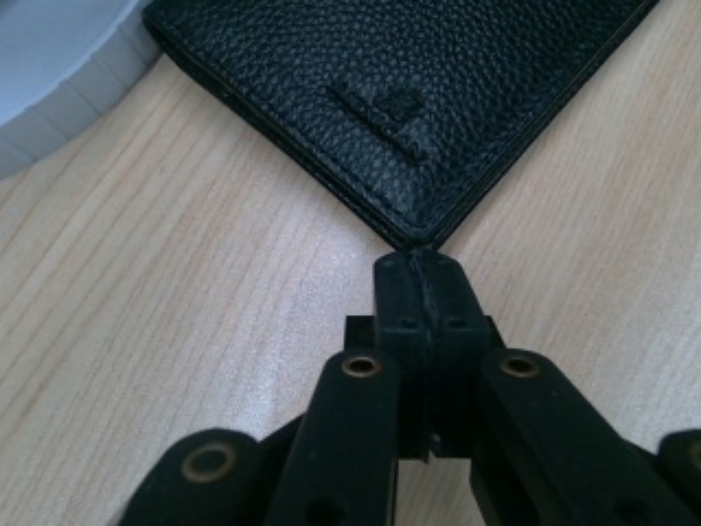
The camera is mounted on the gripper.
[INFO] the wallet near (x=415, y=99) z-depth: 11.3 cm
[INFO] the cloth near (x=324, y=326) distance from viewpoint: can't see any cloth
